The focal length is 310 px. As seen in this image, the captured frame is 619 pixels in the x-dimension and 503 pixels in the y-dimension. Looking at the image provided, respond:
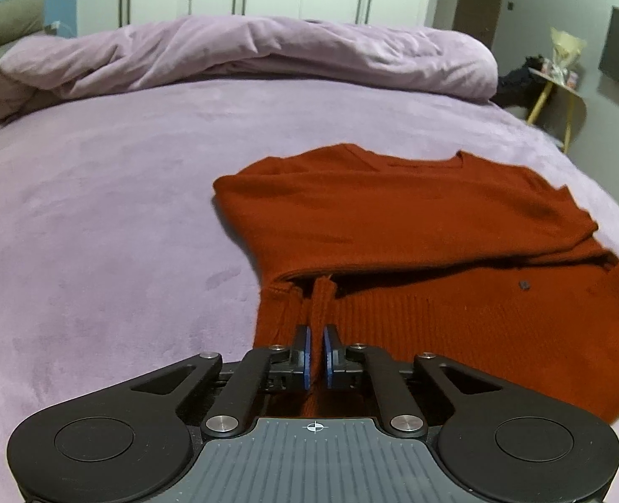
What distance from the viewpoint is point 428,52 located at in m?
0.746

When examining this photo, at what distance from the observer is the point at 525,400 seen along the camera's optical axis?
2.35 inches

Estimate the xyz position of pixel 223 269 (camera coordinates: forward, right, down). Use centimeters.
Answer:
(22.1, -6.2, 1.3)

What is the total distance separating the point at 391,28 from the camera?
79.4cm

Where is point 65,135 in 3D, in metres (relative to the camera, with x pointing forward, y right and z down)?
(0.415, -0.447, -0.216)

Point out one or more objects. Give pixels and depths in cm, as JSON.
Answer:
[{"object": "red knit sweater", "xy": [418, 214], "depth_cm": 25.7}]

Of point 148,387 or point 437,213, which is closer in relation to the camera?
point 148,387

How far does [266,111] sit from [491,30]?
3254 millimetres

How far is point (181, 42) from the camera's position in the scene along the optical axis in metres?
0.609

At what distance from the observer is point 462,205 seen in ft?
0.931

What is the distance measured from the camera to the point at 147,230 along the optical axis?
0.805 feet

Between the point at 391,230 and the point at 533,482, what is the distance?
0.685 ft

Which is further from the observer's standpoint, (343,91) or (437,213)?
(343,91)

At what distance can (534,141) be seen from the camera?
1.880 feet

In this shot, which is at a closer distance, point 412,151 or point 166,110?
point 412,151

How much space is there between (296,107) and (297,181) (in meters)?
0.293

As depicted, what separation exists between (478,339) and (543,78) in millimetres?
2332

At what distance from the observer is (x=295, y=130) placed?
0.426 m
